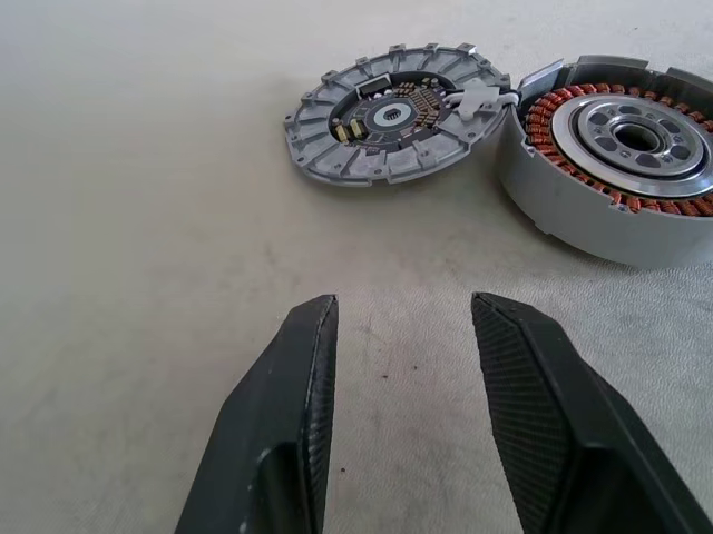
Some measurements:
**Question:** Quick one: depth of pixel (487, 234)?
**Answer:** 15.2 cm

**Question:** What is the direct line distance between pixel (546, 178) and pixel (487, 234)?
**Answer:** 2.6 cm

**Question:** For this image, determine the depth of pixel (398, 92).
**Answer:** 18.2 cm

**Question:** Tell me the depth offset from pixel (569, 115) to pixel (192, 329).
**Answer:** -3.0 cm

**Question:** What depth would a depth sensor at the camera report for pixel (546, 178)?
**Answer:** 13.7 cm

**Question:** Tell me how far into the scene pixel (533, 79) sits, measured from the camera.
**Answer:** 16.4 cm

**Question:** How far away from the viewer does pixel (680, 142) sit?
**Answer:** 14.8 cm

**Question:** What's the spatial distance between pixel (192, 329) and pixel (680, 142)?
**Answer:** 17.0 cm

